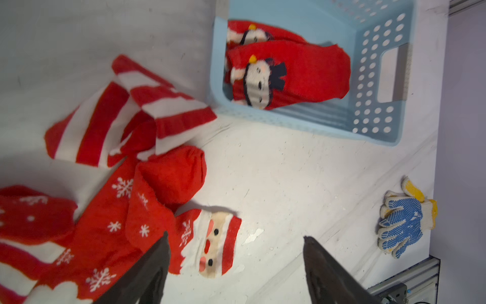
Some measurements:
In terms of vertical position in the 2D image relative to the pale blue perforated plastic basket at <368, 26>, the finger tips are further down.
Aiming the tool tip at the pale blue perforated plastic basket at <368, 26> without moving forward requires 22.6 centimetres right and 13.3 centimetres up.
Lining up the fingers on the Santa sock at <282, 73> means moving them 6.1 centimetres right and 7.0 centimetres up.
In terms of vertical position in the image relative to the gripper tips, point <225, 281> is further down.
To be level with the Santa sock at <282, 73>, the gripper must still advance 19.7 centimetres.
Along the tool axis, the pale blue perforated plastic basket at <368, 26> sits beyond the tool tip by 29.3 centimetres.
